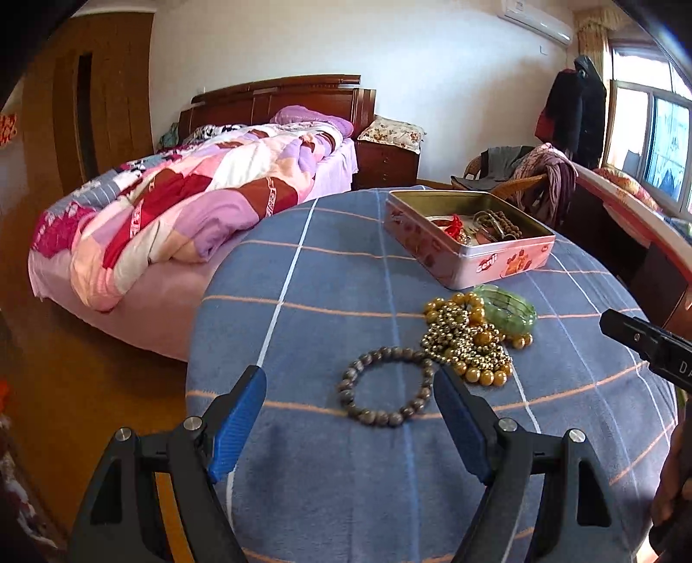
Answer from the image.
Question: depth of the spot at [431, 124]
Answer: 77.0 in

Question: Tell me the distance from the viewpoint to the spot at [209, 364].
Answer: 6.0 in

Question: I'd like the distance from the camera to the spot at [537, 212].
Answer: 39.2 in

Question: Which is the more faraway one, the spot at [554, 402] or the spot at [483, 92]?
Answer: The spot at [483, 92]

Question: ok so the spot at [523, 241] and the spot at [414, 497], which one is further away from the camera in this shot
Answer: The spot at [523, 241]

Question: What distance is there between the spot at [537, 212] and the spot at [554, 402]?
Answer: 48.8 in

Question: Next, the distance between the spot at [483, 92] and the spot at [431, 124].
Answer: 25.3 in

